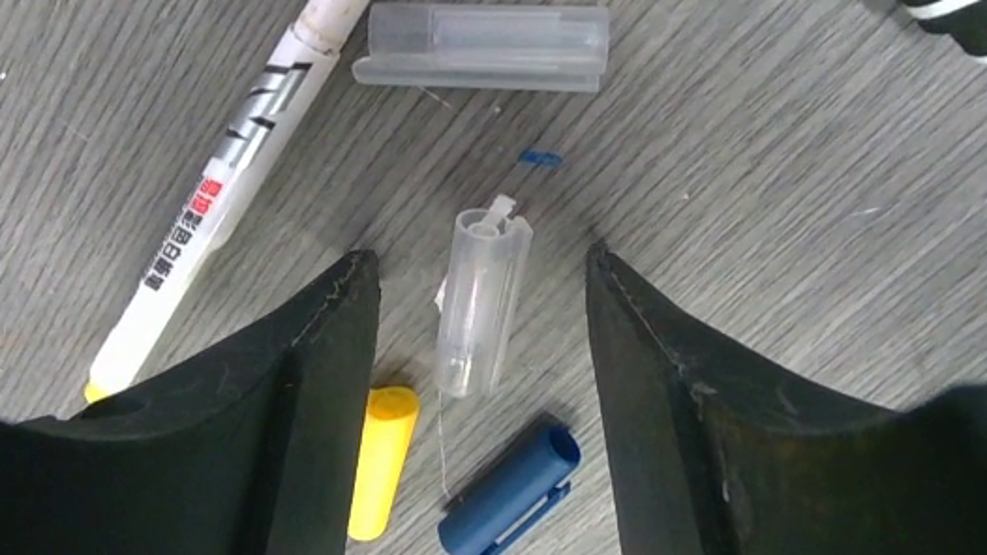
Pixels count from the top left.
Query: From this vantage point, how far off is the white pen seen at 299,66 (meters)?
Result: 0.124 meters
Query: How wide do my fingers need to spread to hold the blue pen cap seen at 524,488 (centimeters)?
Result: 1.5 centimeters
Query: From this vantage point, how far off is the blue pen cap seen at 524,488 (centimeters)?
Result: 16.4 centimeters
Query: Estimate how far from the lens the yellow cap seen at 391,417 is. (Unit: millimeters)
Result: 155 millimeters
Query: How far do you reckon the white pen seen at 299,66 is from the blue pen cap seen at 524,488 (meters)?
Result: 0.105 meters
